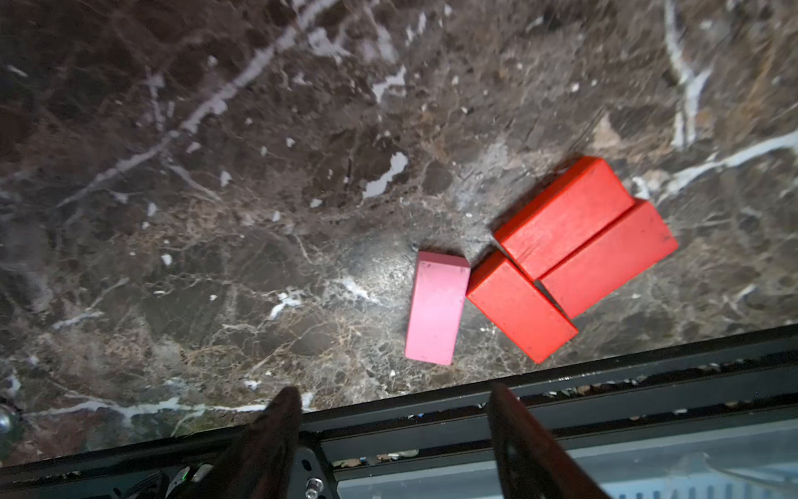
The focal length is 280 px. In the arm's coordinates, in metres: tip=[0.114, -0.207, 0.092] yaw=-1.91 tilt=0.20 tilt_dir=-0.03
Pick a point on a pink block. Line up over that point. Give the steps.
Pink block: at (437, 308)
Spot straight below the gripper: (400, 290)
Gap right in the picture ≈ 0.022 m
Gap up in the picture ≈ -0.003 m
Picture right, in the arm's axes = (cos(yaw), sin(yaw)) = (cos(-1.91), sin(-1.91)) = (-0.333, -0.943)
Picture up, in the arm's axes = (-sin(yaw), cos(yaw)) = (0.943, -0.333)
Move = gap right × picture right + gap up × picture up = 0.022 × (-0.333, -0.943) + (-0.003) × (0.943, -0.333) = (-0.010, -0.020) m
New position = tip + move = (0.114, -0.207) + (-0.010, -0.020) = (0.104, -0.227) m
Distance to move = √((-0.010)² + (-0.020)²) = 0.022 m
Lined up before the move (within 0.02 m)? 0.022 ≥ 0.02, so no
